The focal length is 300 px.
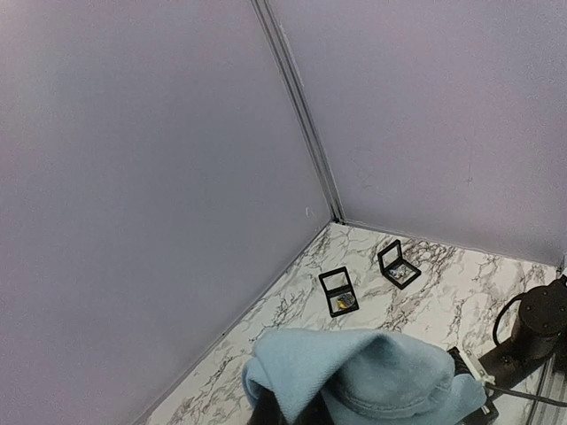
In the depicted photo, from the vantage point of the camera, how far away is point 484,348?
462 millimetres

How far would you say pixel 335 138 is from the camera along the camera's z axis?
0.834 meters

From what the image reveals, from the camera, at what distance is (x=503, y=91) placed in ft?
1.460

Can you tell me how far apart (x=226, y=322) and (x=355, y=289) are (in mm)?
353

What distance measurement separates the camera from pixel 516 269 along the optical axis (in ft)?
1.834

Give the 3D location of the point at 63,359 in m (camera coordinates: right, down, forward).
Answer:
(-0.483, 0.303, 0.464)

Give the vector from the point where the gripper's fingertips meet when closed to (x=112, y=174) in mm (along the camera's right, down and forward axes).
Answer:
(-348, -139, 419)

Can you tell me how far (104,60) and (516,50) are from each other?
30.70 inches

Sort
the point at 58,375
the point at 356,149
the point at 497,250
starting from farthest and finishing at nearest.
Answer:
the point at 356,149
the point at 497,250
the point at 58,375

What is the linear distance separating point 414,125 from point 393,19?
25.1 centimetres

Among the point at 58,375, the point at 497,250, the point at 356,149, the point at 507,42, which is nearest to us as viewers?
the point at 507,42

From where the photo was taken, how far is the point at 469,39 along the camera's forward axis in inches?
16.84

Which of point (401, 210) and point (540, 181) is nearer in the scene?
point (540, 181)

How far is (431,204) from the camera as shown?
2.444ft

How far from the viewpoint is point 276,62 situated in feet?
2.446

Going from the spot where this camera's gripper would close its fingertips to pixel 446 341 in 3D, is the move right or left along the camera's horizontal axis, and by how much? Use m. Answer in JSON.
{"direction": "right", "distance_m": 0.319}

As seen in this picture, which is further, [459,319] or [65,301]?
[459,319]

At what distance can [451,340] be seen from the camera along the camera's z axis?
0.510 metres

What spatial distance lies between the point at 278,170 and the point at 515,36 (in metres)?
0.659

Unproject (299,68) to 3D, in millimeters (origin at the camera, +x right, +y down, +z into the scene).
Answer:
(27, -412, 752)

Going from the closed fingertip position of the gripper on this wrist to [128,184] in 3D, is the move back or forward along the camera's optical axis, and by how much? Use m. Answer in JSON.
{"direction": "forward", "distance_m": 0.447}

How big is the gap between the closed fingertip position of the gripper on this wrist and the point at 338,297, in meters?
0.634

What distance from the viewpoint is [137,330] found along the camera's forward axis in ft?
1.929

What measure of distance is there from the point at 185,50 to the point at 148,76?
0.110 metres

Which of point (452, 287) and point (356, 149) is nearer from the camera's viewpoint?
point (452, 287)

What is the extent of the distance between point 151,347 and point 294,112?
73.0cm

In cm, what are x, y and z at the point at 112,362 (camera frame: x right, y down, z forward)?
(-40.4, 32.9, 54.6)
